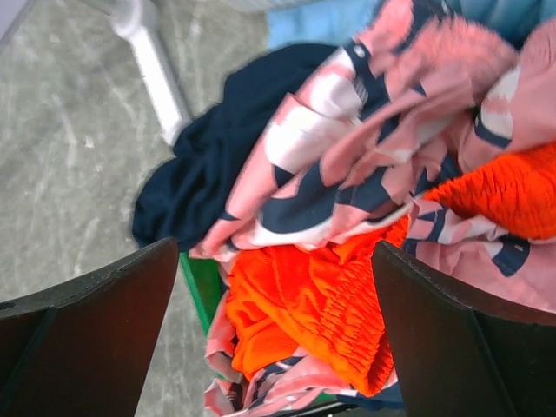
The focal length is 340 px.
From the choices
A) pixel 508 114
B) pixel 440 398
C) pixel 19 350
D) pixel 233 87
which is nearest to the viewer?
pixel 19 350

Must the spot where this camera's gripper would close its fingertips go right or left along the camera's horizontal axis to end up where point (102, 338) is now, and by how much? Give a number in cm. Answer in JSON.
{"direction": "left", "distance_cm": 4.4}

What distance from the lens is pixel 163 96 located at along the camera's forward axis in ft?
1.328

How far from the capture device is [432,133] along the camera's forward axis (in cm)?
20.2

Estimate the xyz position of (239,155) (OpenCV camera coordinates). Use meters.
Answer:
(-0.030, -0.034, 0.225)

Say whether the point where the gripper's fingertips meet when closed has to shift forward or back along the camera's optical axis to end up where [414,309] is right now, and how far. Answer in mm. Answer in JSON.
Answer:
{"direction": "back", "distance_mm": 49}

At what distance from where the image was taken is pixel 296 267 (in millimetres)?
253

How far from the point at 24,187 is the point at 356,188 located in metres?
0.603

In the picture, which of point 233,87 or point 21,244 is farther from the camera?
point 21,244

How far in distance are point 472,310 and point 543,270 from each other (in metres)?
0.142

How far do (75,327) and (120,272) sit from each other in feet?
0.081

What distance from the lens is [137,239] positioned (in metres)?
0.273

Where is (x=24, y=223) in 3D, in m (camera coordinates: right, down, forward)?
(-0.440, 0.029, 0.571)

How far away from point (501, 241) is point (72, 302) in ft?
0.657

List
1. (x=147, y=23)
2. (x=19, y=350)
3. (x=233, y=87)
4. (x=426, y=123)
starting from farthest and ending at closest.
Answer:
(x=147, y=23) > (x=233, y=87) > (x=426, y=123) > (x=19, y=350)

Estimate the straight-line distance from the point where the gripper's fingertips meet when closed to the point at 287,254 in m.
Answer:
0.113

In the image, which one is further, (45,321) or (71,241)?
(71,241)

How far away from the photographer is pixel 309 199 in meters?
0.215

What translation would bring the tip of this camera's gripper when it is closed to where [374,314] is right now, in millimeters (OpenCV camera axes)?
(60, 46, 56)

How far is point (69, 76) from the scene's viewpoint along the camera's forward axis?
0.519m

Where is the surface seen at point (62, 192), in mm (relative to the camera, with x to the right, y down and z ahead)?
(-345, -22, 525)

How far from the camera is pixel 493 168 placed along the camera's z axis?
0.169m

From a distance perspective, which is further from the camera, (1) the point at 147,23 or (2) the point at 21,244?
(2) the point at 21,244

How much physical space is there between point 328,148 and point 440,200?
0.071m

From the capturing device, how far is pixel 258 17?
0.369 m

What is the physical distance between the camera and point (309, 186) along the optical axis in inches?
8.19

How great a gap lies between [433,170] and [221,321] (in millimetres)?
221
